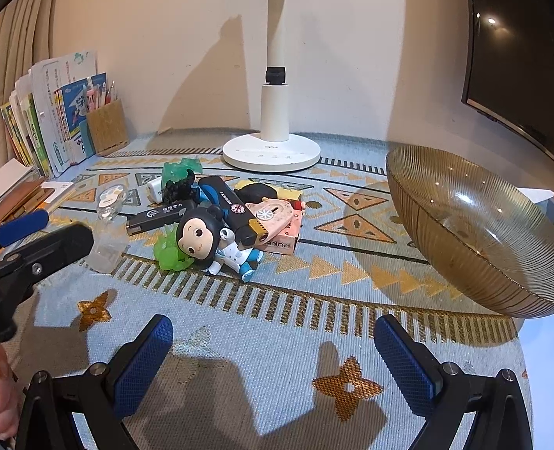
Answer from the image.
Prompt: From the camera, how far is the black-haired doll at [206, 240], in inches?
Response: 6.4 in.

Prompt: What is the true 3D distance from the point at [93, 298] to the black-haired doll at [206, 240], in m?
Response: 0.120 m.

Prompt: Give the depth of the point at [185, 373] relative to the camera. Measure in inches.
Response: 4.7 in.

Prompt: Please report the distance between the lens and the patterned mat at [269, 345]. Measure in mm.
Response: 140 mm.

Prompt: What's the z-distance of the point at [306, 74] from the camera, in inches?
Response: 14.9 in.

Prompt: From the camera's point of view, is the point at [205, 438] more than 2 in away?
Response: Yes.

